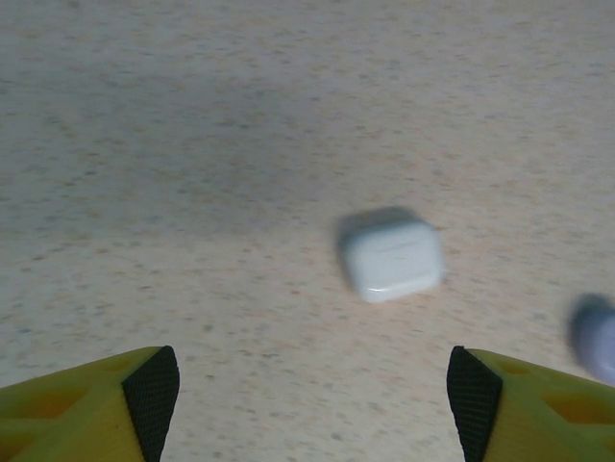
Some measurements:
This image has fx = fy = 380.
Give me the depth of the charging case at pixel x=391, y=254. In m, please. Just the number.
0.218
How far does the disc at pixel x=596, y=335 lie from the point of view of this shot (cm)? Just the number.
23.8
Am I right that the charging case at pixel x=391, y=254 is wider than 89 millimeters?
no
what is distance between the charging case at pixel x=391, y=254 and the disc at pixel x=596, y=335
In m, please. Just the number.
0.148
